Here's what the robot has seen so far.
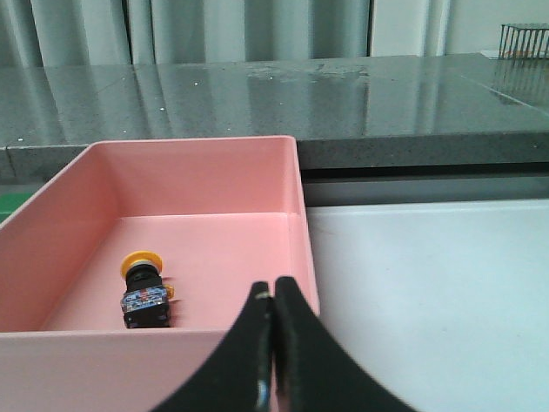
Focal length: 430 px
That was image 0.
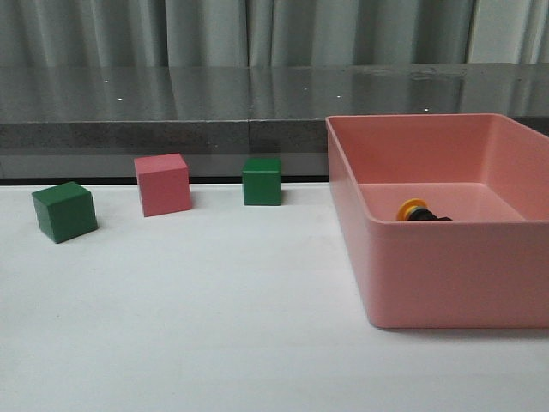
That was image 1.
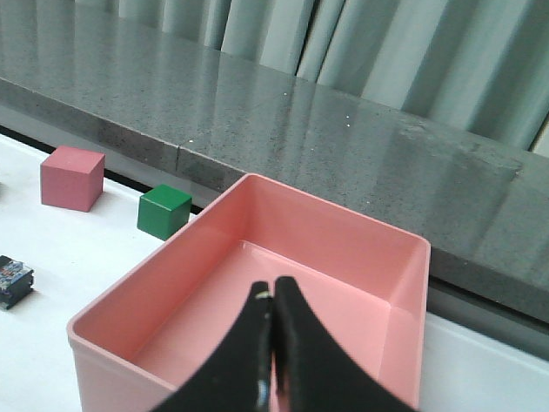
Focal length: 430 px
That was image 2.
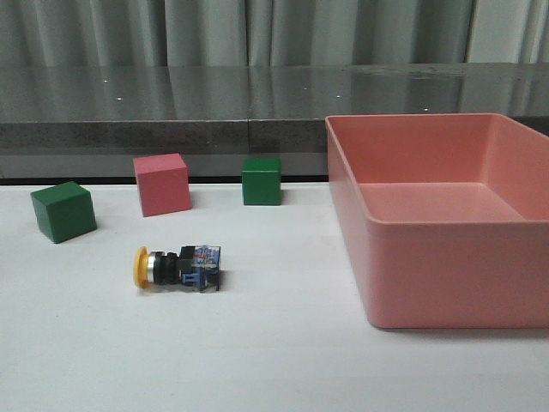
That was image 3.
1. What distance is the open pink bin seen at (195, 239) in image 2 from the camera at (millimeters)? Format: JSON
{"estimate_mm": 442}
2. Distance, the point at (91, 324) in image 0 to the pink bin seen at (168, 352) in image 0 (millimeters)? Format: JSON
{"estimate_mm": 172}
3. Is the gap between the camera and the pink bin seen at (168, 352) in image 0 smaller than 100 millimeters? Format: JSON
{"estimate": false}
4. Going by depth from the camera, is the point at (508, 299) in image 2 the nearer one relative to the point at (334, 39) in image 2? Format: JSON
{"estimate": true}
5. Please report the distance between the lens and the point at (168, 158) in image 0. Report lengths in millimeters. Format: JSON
{"estimate_mm": 504}
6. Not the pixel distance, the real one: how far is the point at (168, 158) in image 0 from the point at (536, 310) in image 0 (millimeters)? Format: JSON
{"estimate_mm": 400}
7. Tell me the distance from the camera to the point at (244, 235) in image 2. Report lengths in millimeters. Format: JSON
{"estimate_mm": 580}
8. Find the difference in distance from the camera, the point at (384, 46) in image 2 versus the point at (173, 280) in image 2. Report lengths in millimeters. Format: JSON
{"estimate_mm": 673}
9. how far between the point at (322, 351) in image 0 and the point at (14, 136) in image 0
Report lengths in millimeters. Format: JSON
{"estimate_mm": 603}
